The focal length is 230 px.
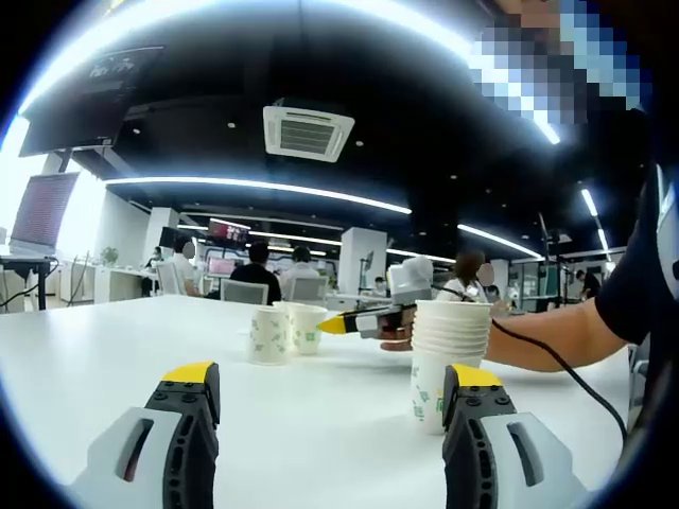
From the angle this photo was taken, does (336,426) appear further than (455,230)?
No

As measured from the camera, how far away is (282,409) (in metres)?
0.185

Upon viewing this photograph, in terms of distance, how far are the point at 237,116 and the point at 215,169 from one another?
158.5 cm

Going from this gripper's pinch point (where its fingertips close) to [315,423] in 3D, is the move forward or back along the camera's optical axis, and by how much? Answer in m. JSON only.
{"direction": "forward", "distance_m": 0.043}

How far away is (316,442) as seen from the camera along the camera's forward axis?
138 mm

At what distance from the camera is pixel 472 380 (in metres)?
0.081

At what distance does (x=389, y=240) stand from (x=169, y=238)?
4.970 m

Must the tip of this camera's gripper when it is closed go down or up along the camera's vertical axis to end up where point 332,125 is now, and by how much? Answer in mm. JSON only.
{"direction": "up", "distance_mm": 1540}

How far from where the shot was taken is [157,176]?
3251 millimetres

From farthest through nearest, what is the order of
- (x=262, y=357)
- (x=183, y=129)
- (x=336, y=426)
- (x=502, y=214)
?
(x=502, y=214), (x=183, y=129), (x=262, y=357), (x=336, y=426)

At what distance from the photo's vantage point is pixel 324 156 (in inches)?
104.59

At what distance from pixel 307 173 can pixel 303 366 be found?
3.595 metres

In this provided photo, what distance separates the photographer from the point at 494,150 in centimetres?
204.1

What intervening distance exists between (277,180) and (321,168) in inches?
38.55

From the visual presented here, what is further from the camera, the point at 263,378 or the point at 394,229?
the point at 394,229

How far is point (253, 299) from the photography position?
1926mm

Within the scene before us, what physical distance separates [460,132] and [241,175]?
3.555 meters

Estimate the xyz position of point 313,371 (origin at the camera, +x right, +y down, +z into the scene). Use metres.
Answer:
(-0.034, 0.152, 0.301)

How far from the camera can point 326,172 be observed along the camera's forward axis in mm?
3372

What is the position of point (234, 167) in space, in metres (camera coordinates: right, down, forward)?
(-1.730, -1.696, 3.273)

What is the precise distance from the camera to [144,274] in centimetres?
275.0

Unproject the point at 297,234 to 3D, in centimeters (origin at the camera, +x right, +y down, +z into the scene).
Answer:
(-99.2, -80.7, 557.9)

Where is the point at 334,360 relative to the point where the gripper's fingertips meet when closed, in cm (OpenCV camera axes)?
(-0.1, 10.8, 23.8)

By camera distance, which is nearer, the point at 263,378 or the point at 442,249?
the point at 263,378

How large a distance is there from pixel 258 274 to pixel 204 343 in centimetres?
188.3

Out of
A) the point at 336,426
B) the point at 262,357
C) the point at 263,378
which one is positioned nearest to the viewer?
the point at 336,426

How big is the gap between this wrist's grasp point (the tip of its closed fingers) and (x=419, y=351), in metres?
0.090
